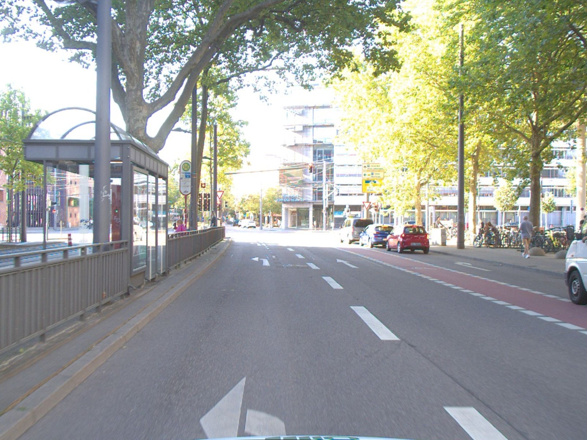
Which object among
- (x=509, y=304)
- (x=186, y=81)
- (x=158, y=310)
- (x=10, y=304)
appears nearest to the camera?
(x=10, y=304)

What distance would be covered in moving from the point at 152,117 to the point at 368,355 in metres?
11.4

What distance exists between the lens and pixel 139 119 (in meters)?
16.0

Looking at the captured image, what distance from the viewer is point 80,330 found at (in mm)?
7195

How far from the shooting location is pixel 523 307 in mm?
11571

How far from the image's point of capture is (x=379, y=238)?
123 feet

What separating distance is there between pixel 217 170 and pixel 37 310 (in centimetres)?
3046

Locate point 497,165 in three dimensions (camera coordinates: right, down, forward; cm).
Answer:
(1731, -443, 5056)

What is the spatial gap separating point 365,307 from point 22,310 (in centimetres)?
659

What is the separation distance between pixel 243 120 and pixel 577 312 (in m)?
31.0

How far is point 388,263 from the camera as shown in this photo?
23.6 meters

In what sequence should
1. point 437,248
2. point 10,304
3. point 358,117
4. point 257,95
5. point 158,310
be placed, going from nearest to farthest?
1. point 10,304
2. point 158,310
3. point 257,95
4. point 437,248
5. point 358,117

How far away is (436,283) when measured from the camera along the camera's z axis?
15.8 meters

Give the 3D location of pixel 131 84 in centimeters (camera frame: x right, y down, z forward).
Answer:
(-434, -347, 1581)

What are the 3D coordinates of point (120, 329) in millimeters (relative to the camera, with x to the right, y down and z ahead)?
(-2273, 1373, 7759)

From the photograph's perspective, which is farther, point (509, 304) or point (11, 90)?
point (11, 90)

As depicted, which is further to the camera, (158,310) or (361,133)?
(361,133)

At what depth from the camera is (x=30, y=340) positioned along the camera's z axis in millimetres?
5878

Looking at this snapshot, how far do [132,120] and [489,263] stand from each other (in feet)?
51.8

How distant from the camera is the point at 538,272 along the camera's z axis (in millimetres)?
20551

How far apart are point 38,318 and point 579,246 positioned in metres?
10.7

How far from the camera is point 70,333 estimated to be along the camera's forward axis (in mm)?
6971

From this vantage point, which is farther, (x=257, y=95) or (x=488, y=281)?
(x=257, y=95)
